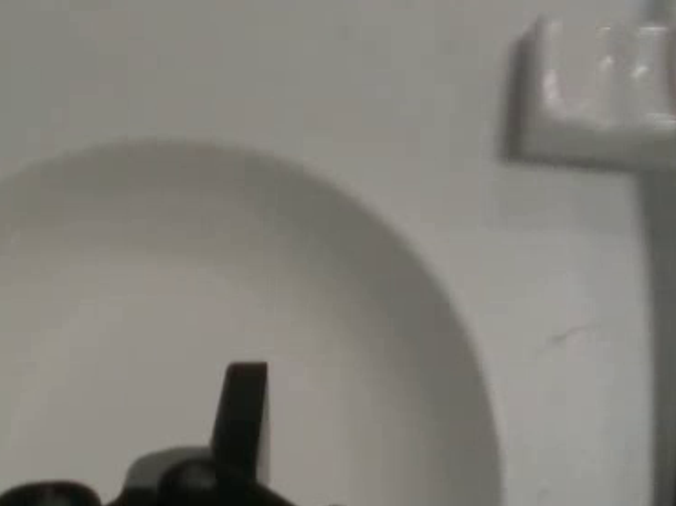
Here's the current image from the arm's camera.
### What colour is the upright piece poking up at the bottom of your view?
It is black.

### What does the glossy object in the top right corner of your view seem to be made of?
Possibly shiny plastic or ceramic

### Between the surface at (620, 6) and the plate located at (121, 380), what's closest to the camera?
the plate located at (121, 380)

### Which one is closer up, the surface at (274, 170) or the surface at (285, 11)?
the surface at (274, 170)

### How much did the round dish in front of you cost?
I can't tell its price from a photo.

### Give the 3D distance separating the surface at (298, 446) and the surface at (285, 11). Roughly is fine.
14 cm

